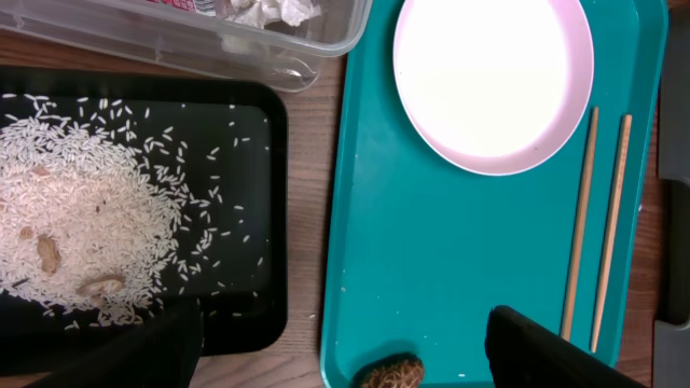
Need the left-right offset of the teal tray at column 451, row 237 wrt the fingertips.
(A) left by 9 cm
(B) right by 9 cm
(B)
Determine the vertical component, in the gripper camera image, of the black tray at column 39, row 346's offset from the gripper's pointing line.
(A) down by 13 cm
(B) up by 13 cm
(A)
Distance from the end of the fingers to the brown food scrap at column 46, row 247, please.
(A) 25 cm
(B) 12 cm
(A)
Can you confirm the black tray at column 39, row 346 lies to the right of the end effector?
(A) No
(B) Yes
(A)
